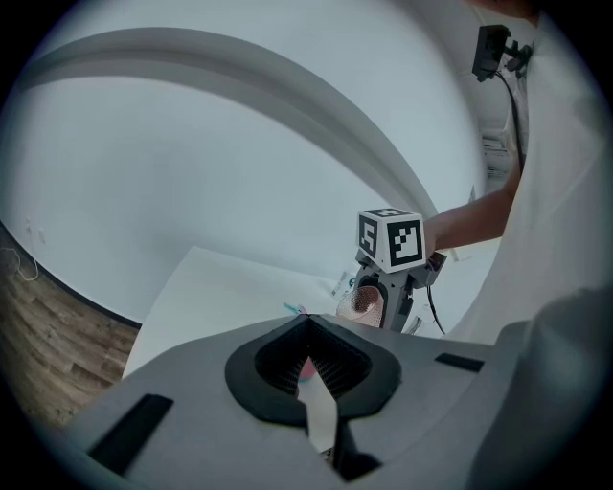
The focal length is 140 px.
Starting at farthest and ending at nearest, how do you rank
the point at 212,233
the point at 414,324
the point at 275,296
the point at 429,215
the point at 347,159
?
the point at 414,324 > the point at 429,215 > the point at 347,159 > the point at 212,233 > the point at 275,296

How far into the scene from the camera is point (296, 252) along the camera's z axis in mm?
699

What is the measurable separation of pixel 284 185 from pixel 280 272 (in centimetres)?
37.3

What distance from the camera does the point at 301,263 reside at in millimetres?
732

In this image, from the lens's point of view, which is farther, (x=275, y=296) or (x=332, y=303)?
(x=332, y=303)

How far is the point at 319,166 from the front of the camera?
23.36 inches

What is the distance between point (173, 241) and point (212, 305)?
16.02 inches

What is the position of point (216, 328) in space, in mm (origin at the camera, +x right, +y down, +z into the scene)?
(-191, 176, 250)

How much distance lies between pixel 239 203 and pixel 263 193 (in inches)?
4.06

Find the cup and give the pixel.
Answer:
(362, 302)

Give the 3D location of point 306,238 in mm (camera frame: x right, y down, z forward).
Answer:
(-8, -31, 693)

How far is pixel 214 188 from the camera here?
1.561 ft

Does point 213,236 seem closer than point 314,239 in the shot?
Yes

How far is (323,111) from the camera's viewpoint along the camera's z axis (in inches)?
19.73

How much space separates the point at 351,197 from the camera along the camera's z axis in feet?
2.32

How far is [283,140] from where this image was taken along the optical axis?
502mm

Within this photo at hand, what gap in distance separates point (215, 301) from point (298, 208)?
0.48m

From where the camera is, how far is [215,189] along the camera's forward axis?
0.48 metres
